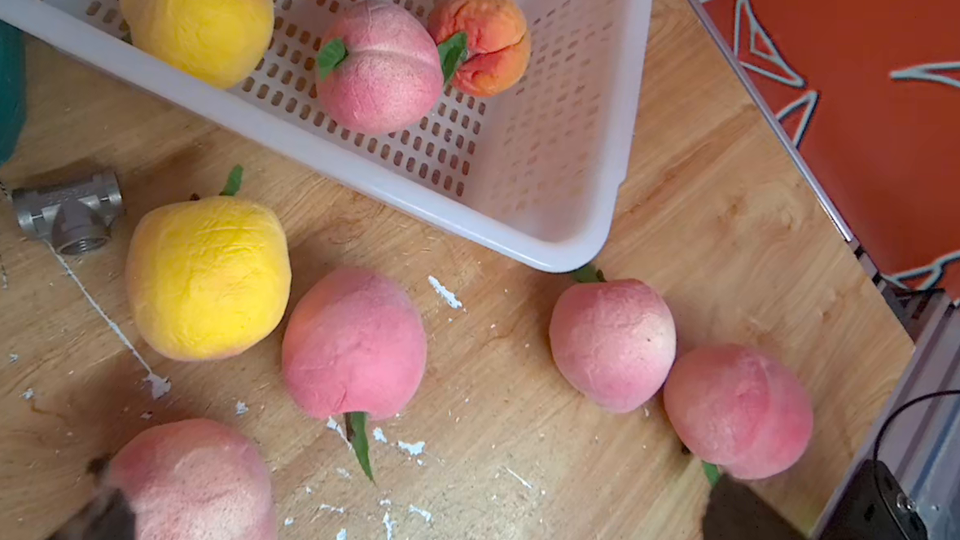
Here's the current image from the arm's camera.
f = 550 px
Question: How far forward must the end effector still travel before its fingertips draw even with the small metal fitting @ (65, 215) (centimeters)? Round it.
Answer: 18 cm

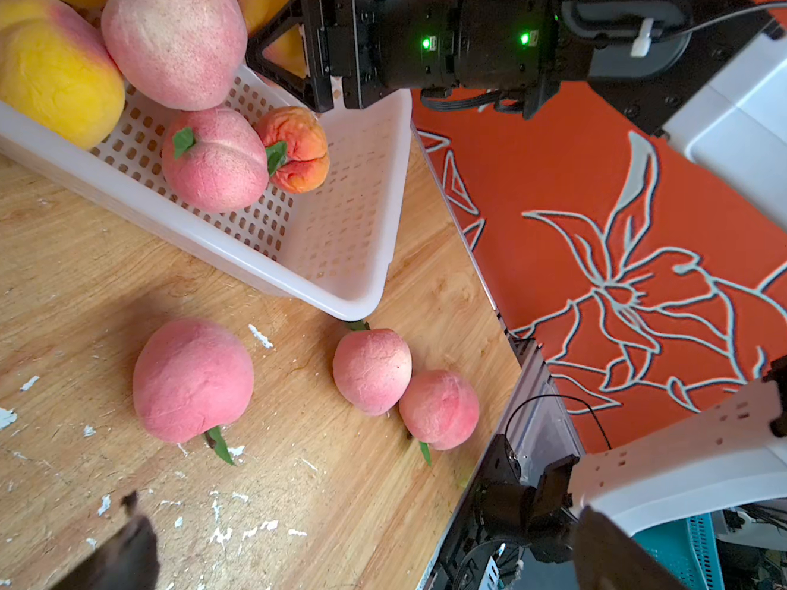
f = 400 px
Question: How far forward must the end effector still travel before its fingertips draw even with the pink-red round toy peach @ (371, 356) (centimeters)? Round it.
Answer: 23 cm

